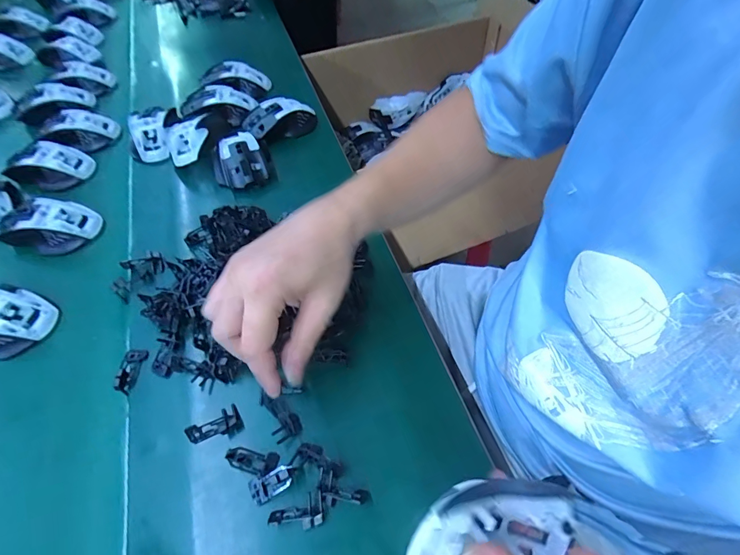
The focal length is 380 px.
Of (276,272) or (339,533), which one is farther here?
(339,533)

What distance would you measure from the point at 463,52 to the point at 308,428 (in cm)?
84.4

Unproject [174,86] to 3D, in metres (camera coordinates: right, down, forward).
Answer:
(-0.380, -0.373, 0.737)

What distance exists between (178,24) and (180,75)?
21.0 cm

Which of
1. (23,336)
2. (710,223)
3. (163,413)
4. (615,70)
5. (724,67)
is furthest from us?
(23,336)

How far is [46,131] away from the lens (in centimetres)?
57.6

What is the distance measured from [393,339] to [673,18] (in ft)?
1.071

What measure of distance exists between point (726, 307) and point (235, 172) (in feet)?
1.663

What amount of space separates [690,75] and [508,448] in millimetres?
361

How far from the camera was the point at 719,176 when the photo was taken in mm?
190

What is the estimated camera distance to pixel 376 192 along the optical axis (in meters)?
0.318

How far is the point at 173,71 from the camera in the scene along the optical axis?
2.389ft

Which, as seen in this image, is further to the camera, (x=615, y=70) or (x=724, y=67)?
(x=615, y=70)

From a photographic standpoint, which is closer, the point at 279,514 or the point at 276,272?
the point at 276,272

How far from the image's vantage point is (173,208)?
0.505m

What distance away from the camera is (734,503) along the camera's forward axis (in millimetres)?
222

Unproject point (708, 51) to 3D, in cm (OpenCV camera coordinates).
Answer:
(16.7, -11.2, 18.8)

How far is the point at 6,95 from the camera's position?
0.687 meters

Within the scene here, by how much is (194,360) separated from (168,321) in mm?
52

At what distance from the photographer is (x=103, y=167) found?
0.590 metres

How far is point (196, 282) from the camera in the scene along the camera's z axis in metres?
0.418

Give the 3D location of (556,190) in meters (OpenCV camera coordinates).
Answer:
(0.150, -0.070, 0.304)

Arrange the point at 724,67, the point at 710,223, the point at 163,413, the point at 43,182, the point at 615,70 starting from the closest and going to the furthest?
the point at 724,67, the point at 710,223, the point at 615,70, the point at 163,413, the point at 43,182
